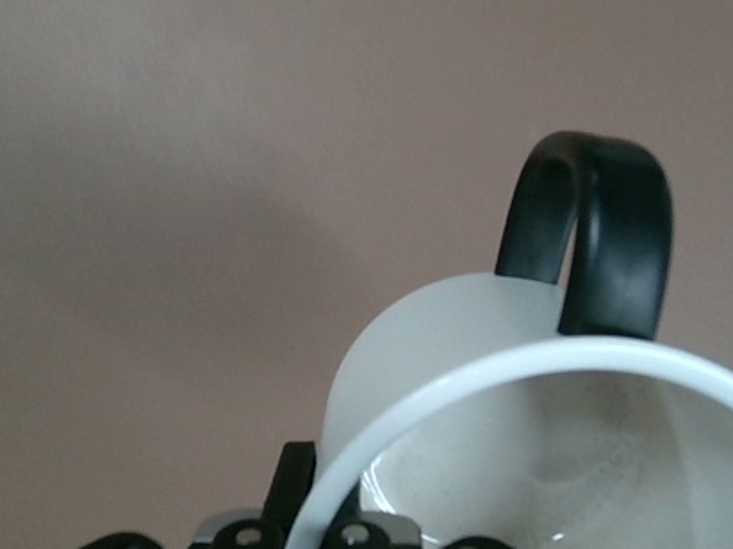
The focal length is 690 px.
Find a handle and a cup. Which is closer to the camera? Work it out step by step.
Handle: at (603, 180), depth ≈ 11.0 cm
Cup: at (509, 407), depth ≈ 17.8 cm
Comparison: 11.0 < 17.8
Closer to the camera: handle
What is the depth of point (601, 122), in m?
0.395
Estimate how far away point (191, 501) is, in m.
0.393
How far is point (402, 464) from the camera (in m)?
0.187
